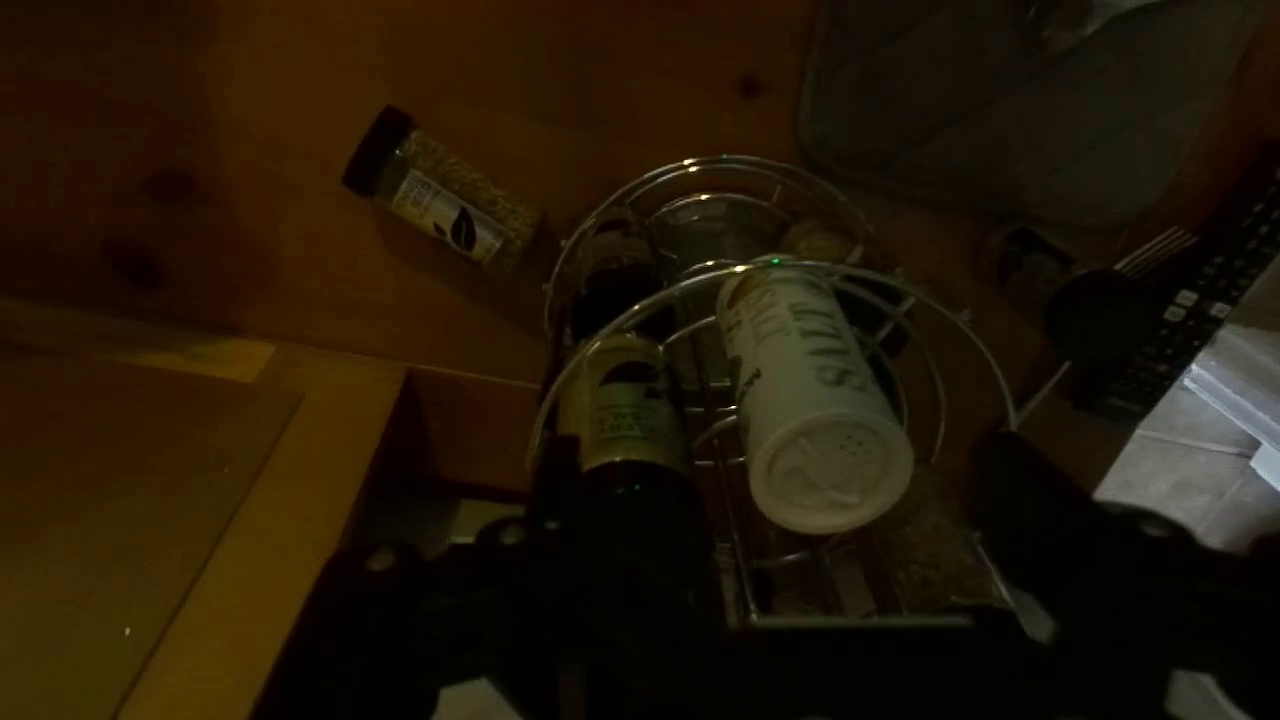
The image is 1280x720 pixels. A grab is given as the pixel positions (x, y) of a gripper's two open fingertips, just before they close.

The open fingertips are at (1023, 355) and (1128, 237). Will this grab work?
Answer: Yes

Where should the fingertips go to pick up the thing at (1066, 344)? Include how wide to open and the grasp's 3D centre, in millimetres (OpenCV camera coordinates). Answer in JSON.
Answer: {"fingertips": [[1019, 347], [1130, 246]], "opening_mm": 67, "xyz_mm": [212, -33, 363]}

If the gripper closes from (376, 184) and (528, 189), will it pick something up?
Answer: No

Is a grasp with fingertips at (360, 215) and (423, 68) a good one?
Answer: Yes

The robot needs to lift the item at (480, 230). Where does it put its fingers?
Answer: [[415, 243], [493, 126]]

